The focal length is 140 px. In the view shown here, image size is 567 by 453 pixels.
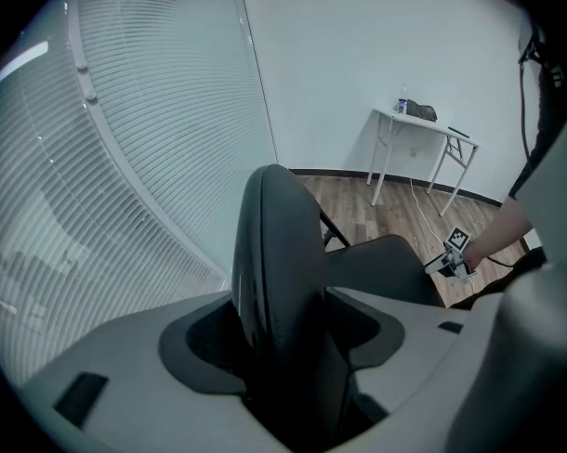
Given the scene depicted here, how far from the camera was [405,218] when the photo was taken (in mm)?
993

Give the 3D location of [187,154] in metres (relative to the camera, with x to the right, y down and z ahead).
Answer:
(-0.406, -0.300, 0.483)

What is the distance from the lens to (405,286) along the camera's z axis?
1.159 ft

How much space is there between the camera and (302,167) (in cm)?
158.6

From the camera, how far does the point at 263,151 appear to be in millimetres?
1067

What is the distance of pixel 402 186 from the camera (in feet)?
4.162

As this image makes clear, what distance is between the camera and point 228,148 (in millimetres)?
697

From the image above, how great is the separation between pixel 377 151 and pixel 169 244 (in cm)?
175.9

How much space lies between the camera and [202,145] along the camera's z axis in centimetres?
54.0

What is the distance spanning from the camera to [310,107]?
1057 millimetres

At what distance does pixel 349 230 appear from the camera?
3.381 ft

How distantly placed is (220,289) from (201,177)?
0.659m

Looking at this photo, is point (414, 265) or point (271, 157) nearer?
point (414, 265)

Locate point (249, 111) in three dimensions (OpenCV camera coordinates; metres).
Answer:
(-0.239, -0.794, 0.791)

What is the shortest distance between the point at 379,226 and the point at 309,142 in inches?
42.78

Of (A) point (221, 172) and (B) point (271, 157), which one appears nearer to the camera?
(A) point (221, 172)

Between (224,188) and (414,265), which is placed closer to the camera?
(414,265)

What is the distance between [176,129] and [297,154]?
130.1 centimetres

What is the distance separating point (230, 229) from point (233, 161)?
413 mm

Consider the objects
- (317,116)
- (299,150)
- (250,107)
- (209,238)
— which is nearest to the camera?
(209,238)

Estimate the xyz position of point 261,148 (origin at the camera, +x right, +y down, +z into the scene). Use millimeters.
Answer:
(-177, -623, 1030)

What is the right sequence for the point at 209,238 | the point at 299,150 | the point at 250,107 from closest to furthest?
the point at 209,238
the point at 250,107
the point at 299,150

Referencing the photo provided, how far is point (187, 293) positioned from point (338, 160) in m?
1.708
